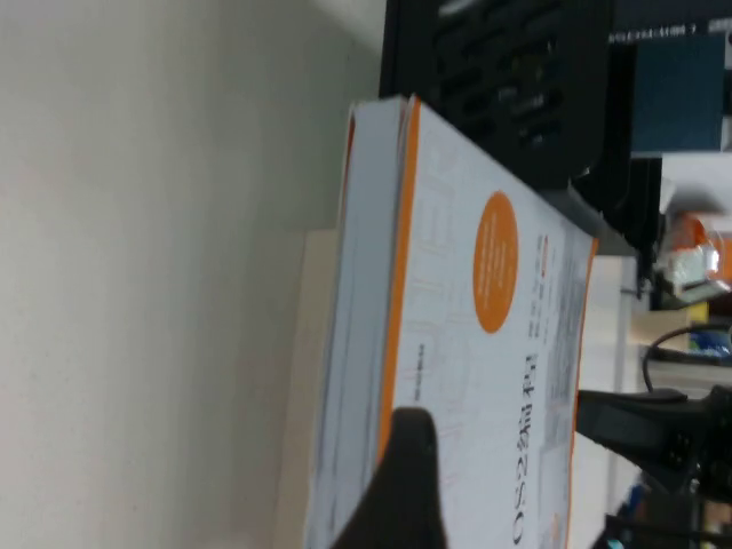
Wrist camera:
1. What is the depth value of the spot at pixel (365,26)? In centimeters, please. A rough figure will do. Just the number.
33
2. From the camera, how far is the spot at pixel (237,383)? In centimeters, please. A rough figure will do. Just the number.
26
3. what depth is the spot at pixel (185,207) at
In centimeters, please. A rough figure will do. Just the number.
24
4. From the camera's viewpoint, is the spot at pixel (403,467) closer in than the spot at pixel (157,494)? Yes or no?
yes
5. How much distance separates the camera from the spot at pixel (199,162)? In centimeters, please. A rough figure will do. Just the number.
24
